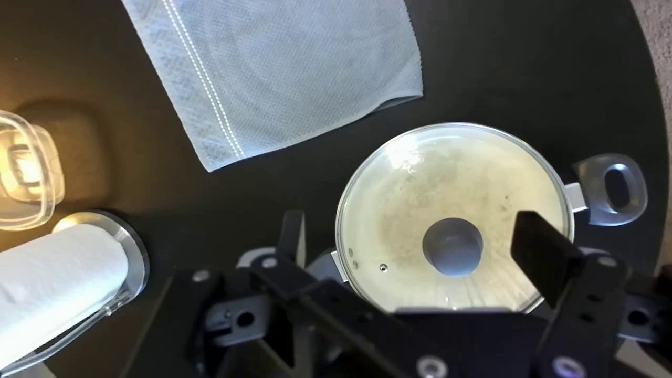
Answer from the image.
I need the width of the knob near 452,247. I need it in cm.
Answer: 6.4cm
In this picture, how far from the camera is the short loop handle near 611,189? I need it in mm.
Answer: 426mm
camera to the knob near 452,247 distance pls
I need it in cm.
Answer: 41.7cm
